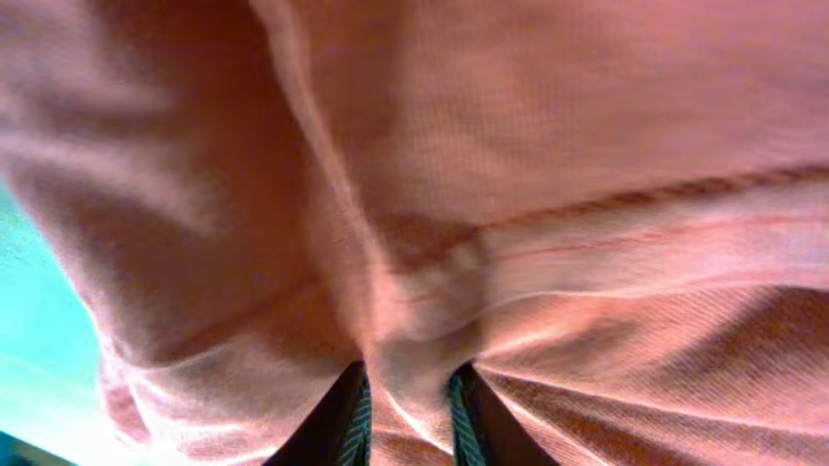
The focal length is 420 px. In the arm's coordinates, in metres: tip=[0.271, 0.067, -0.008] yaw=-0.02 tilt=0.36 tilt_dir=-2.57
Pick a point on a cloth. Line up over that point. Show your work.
Cloth: at (520, 166)
Going straight down, the gripper lands at: (416, 368)
Error right in the picture: about 0.014 m
Error up in the picture: about 0.048 m
Picture right, in the arm's axes = (cos(yaw), sin(yaw)) = (cos(-0.02), sin(-0.02)) = (1.000, -0.020)
Picture up, in the arm's axes = (-sin(yaw), cos(yaw)) = (0.020, 1.000)
Move = error right * picture right + error up * picture up = 0.014 * (1.000, -0.020) + 0.048 * (0.020, 1.000) = (0.015, 0.048) m
Goal = tip + move = (0.271, 0.067) + (0.015, 0.048) = (0.286, 0.115) m
Length of the move = sqrt(0.015^2 + 0.048^2) = 0.050 m
Already lined up (within 0.02 m)? 0.050 >= 0.02, so no
